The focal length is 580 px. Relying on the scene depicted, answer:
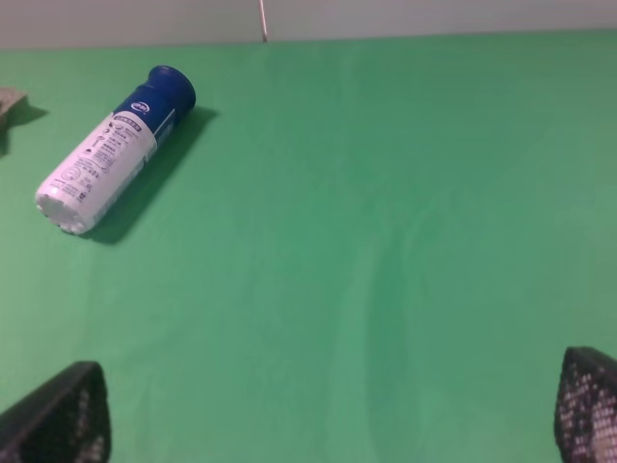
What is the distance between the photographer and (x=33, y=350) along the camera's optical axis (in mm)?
399

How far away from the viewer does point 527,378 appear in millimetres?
368

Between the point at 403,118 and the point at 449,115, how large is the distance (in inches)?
1.69

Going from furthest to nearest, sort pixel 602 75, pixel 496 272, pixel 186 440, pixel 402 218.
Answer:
pixel 602 75, pixel 402 218, pixel 496 272, pixel 186 440

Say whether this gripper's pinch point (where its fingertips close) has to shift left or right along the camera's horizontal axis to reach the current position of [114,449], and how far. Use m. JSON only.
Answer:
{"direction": "left", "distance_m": 0.120}

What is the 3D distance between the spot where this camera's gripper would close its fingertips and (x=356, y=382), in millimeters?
261

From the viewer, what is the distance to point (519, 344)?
384mm

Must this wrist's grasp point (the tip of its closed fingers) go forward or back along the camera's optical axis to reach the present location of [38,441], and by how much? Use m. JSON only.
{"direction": "back", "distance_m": 0.028}

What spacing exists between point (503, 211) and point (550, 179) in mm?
57

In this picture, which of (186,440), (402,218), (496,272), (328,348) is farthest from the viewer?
(402,218)

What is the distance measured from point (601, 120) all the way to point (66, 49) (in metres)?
0.559

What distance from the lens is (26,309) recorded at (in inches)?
16.61

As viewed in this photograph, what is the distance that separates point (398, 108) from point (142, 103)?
0.236m

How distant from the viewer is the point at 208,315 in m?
0.411

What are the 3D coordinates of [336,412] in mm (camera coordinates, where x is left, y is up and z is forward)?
(-18, -108, 359)

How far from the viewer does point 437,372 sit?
37.3 centimetres

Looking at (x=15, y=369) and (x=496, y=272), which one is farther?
(x=496, y=272)

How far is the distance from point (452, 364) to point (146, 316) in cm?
21.2

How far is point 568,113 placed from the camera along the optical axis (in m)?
0.540

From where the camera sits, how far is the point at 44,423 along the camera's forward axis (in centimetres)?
9.5

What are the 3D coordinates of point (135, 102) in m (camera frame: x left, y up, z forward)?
(0.146, 0.113, 0.497)

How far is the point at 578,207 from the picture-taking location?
1.514 feet

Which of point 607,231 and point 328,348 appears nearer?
point 328,348

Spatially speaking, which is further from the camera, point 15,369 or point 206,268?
point 206,268

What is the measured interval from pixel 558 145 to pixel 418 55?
0.601 ft

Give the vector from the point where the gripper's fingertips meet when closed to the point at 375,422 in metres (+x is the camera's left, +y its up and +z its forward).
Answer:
(-0.037, -0.082, 0.234)

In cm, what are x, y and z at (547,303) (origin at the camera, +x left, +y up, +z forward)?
(-16.6, -4.7, 40.4)
